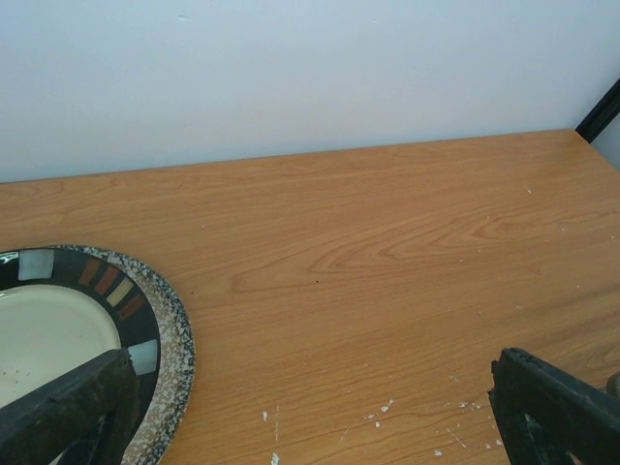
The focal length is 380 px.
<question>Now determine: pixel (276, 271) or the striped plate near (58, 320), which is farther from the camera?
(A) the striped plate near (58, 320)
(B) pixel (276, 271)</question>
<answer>(B)</answer>
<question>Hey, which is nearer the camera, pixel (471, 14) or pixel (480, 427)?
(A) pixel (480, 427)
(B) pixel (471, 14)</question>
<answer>(A)</answer>
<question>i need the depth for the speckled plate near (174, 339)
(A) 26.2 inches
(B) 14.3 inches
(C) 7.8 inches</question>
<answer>(B)</answer>
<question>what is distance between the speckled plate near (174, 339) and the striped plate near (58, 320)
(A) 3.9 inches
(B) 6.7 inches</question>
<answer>(A)</answer>
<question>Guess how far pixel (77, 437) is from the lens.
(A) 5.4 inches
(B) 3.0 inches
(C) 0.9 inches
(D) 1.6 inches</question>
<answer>(B)</answer>
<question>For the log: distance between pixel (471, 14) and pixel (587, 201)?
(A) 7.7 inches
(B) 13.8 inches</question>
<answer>(B)</answer>
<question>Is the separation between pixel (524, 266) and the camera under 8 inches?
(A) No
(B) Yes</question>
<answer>(A)</answer>
